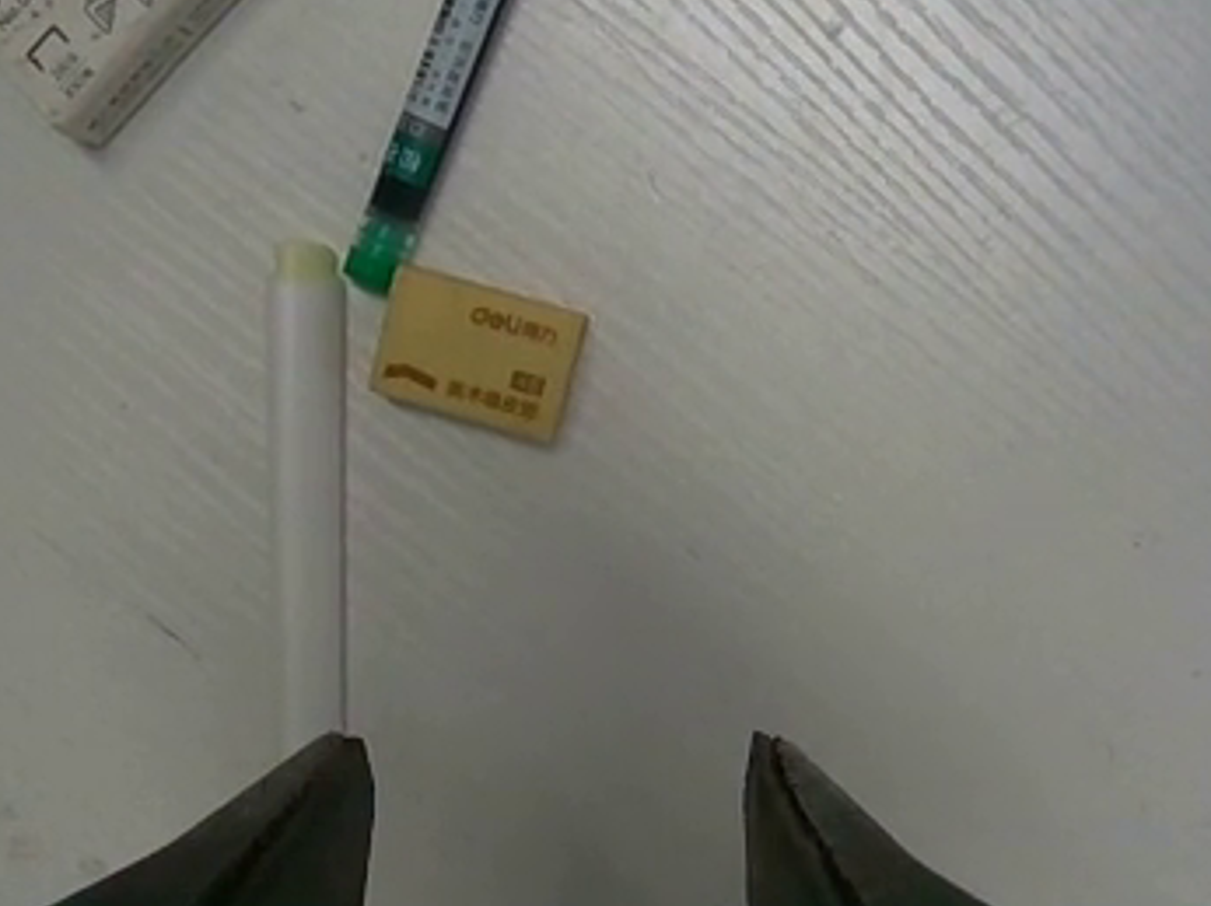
- Would you say the beige eraser is wider than 0.01m? (Y/N)
- Y
- So how long's the beige eraser? Round it. Reply in plain English.
- Best guess, 0.03m.
